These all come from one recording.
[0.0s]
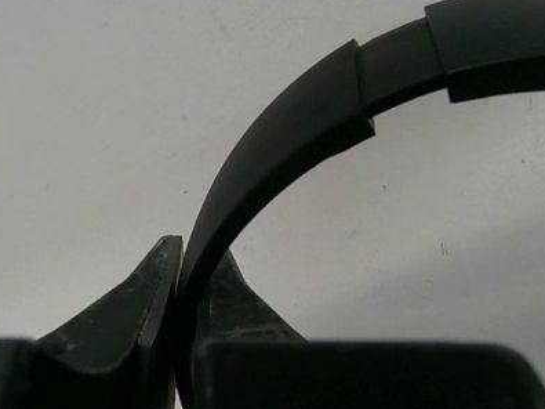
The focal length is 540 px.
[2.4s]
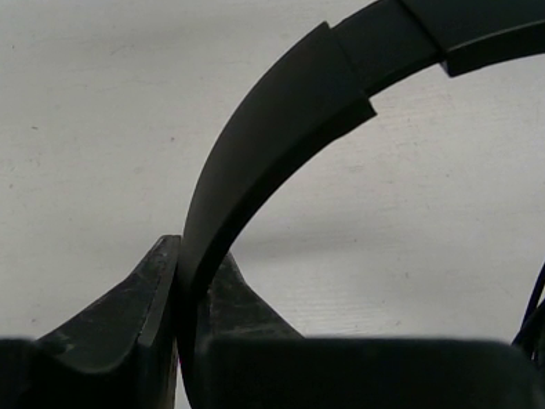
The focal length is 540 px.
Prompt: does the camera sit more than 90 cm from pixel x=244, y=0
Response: No.

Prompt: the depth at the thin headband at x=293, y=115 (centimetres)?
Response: The camera sees the thin headband at x=293, y=115 at a depth of 9.0 cm.

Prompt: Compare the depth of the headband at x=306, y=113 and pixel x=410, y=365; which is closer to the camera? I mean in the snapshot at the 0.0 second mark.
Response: Of the headband at x=306, y=113 and pixel x=410, y=365, nearest the camera position is pixel x=410, y=365.

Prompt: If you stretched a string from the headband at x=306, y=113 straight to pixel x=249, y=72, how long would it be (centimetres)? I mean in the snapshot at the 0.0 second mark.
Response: A string stretched from the headband at x=306, y=113 to pixel x=249, y=72 would measure 27.7 cm.

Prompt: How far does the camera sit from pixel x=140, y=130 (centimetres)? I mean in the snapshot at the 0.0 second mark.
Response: The camera sees pixel x=140, y=130 at a depth of 39.6 cm.

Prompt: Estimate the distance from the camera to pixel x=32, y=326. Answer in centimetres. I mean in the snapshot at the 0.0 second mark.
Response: The image puts pixel x=32, y=326 at a depth of 45.1 cm.

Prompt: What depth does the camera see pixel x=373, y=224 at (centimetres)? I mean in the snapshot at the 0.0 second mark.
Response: The distance from the camera to pixel x=373, y=224 comes out to 31.2 cm.

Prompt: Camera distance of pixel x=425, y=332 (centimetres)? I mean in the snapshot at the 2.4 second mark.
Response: Along the camera's viewing axis, pixel x=425, y=332 is 37.7 cm out.

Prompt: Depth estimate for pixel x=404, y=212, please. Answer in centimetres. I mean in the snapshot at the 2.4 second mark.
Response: From the look of it, pixel x=404, y=212 is 37.6 cm from the camera.

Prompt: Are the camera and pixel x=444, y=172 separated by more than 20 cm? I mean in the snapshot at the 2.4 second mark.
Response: Yes.

